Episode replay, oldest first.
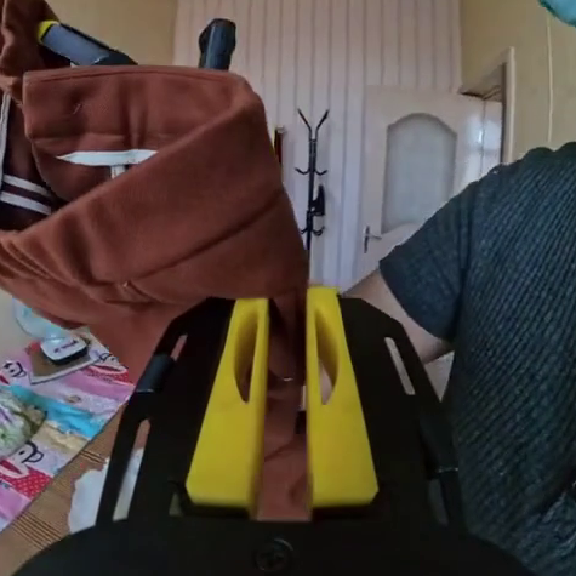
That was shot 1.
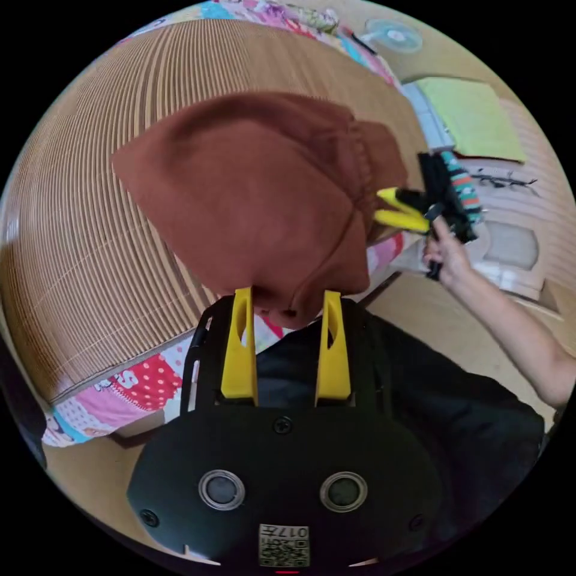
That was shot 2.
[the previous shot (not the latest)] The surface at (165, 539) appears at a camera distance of 47 mm.
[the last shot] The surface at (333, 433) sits 44 mm from the camera.
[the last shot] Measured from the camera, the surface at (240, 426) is 46 mm away.
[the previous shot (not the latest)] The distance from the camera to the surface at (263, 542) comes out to 48 mm.
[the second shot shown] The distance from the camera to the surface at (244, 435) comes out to 43 mm.
